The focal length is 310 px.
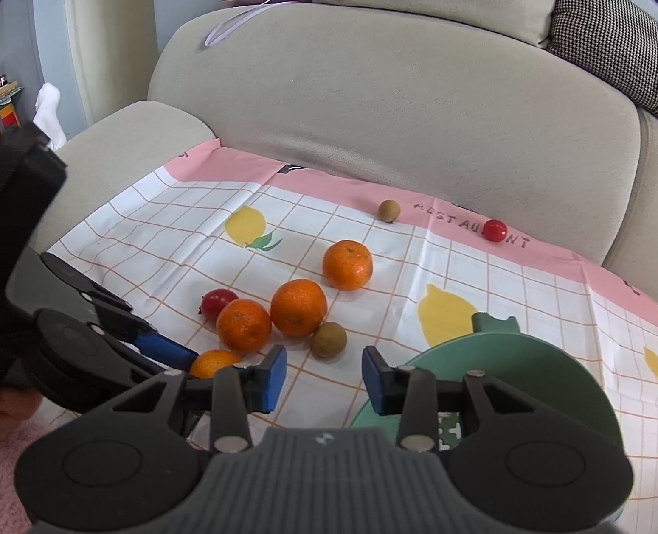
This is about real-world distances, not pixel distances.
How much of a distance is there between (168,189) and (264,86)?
0.779ft

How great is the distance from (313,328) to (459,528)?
0.708 feet

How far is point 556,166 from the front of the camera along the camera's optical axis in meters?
0.364

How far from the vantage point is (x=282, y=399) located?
22.4 centimetres

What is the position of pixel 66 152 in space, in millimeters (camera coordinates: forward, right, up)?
(405, -477, 215)

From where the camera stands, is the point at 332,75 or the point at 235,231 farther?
the point at 332,75

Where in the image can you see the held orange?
(214, 363)

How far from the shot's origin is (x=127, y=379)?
0.101 m

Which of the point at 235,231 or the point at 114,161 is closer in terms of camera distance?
the point at 235,231

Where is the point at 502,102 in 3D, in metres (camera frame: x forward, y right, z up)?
(0.364, 0.249, 0.239)

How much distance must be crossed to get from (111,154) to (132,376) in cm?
49.3

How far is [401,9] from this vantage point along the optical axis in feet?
1.241

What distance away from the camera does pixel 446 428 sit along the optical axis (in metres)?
0.207

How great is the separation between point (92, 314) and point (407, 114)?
1.474ft

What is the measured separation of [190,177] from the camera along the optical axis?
47.8 centimetres

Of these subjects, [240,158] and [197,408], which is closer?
[197,408]

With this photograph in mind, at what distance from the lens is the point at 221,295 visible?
261 mm

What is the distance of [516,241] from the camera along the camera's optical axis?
37.0 cm

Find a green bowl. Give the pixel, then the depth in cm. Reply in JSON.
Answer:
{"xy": [521, 361], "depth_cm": 17.6}
